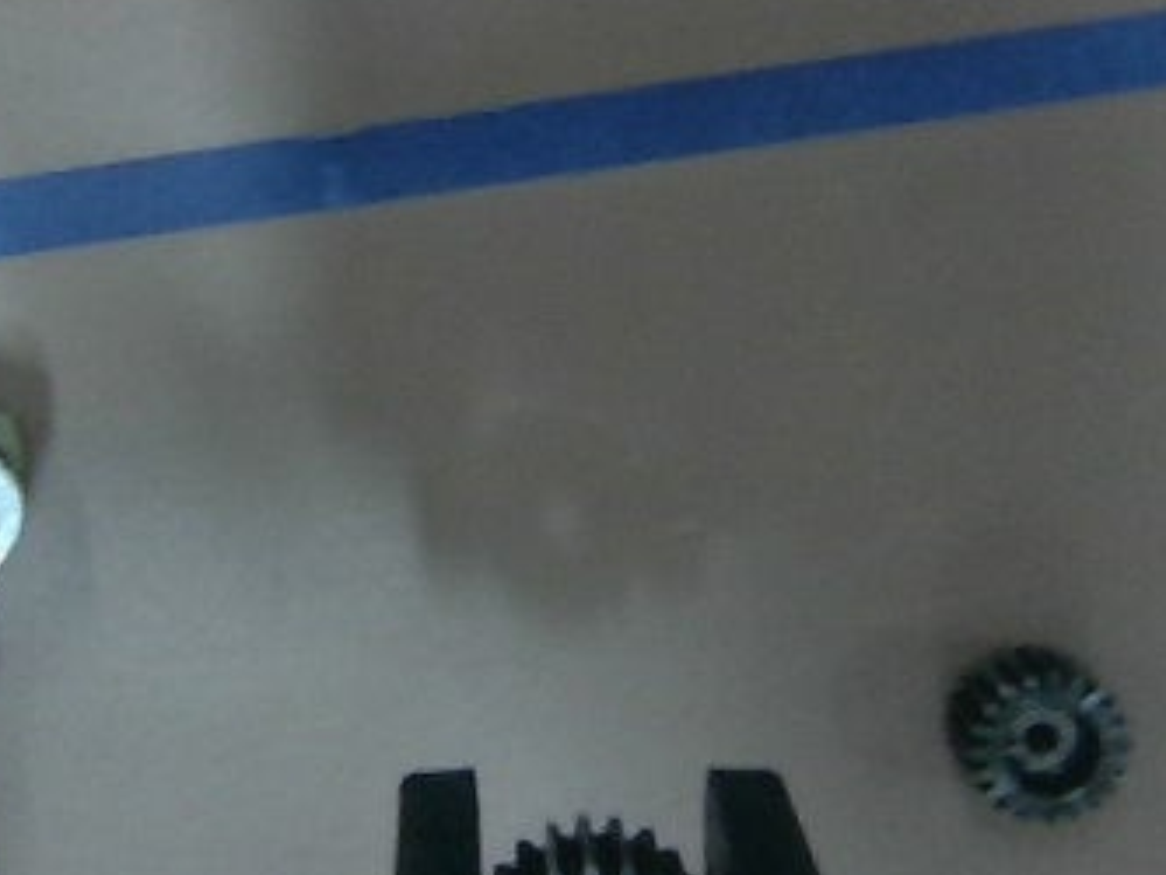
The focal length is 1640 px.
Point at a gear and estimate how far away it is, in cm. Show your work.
Location: (1041, 740)
Edge pixels: (973, 670), (1104, 801)
Size in pixels = sqrt((1104 - 973)^2 + (801 - 670)^2) = 185 px
Actual size ≈ 2.4 cm
Distance = focal length * actual size / size in pixels = 1640 * 2.4 / 185 = 21.3 cm
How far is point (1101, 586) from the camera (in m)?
0.204
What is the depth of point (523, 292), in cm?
18.7
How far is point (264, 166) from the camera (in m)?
0.186
